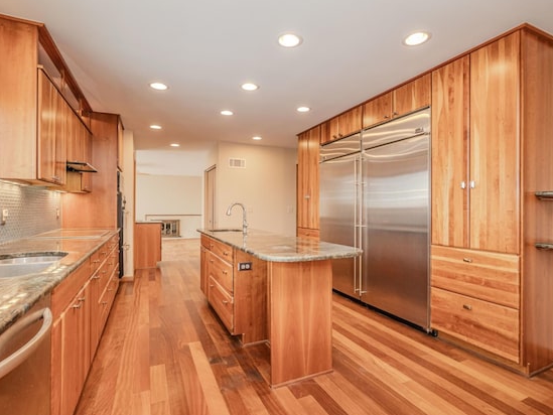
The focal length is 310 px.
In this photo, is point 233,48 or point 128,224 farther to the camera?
point 128,224

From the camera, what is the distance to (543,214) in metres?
2.28

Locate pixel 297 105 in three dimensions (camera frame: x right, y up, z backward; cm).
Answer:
(27, 128, -389)

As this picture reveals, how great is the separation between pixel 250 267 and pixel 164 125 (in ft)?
10.6

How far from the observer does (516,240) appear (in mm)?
2180

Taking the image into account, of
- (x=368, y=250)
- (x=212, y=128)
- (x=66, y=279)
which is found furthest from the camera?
(x=212, y=128)

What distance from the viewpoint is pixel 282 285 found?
2.07 meters

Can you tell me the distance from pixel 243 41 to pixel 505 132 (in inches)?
82.5

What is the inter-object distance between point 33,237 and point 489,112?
13.4ft

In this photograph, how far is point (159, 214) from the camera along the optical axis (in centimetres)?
1171

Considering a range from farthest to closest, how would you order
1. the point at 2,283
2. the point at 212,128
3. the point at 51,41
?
the point at 212,128 → the point at 51,41 → the point at 2,283

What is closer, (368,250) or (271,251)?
(271,251)

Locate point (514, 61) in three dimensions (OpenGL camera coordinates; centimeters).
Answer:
(173, 106, -220)

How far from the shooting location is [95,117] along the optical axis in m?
4.33

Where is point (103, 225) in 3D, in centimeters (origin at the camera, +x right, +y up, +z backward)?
(-237, -24, -433)

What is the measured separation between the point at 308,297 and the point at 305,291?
52 mm

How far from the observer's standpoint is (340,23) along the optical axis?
2173mm

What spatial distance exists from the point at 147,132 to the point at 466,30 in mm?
4789

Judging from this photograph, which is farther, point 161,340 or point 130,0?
point 161,340

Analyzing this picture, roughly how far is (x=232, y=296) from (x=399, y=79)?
264 centimetres

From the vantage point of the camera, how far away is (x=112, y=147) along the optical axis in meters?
4.39

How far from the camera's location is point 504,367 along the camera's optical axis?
225 centimetres

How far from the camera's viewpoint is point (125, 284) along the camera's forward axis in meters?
4.84
